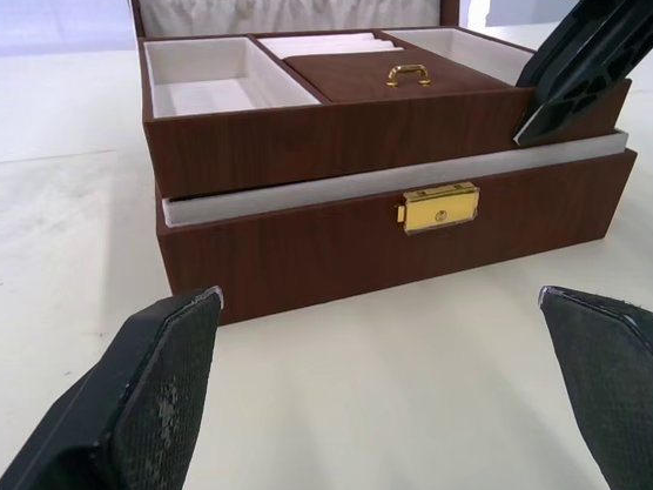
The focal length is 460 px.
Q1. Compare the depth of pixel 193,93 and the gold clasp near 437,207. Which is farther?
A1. Pixel 193,93 is more distant.

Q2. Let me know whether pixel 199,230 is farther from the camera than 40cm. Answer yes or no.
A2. No

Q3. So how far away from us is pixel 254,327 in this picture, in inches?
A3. 7.8in.

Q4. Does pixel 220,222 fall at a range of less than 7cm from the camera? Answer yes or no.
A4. No

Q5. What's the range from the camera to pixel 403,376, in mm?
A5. Close to 174mm.

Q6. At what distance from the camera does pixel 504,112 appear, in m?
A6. About 0.190m.

